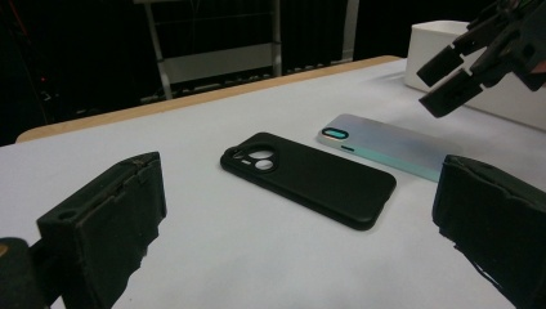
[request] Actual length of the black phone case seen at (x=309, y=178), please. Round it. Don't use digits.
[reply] sixteen centimetres
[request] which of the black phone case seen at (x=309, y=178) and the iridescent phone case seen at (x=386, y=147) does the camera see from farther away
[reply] the iridescent phone case
